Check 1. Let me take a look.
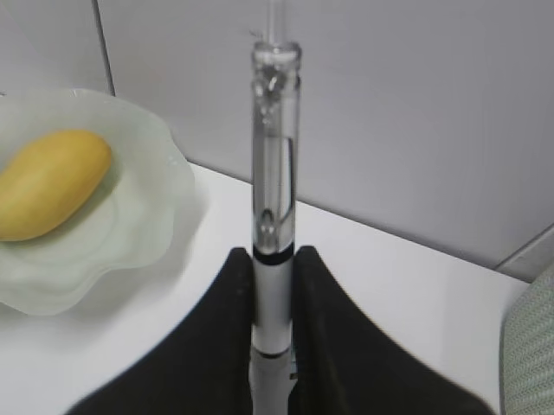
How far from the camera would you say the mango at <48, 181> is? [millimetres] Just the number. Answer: 331
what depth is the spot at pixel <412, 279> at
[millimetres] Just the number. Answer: 382
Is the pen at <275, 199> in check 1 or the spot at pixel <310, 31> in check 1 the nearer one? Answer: pen at <275, 199> in check 1
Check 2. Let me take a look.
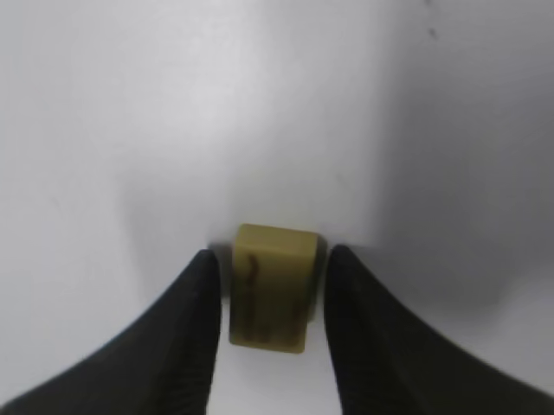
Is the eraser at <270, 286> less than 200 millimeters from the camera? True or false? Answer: true
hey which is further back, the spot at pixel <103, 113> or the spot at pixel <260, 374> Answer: spot at pixel <260, 374>
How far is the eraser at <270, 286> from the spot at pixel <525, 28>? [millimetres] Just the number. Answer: 80
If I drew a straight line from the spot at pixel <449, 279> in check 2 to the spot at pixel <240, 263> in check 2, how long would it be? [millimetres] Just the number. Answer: 56
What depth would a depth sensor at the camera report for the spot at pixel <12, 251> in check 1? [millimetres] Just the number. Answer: 340
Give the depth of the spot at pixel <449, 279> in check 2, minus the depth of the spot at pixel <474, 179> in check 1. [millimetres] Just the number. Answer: -225
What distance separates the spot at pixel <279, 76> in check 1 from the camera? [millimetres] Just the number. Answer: 84
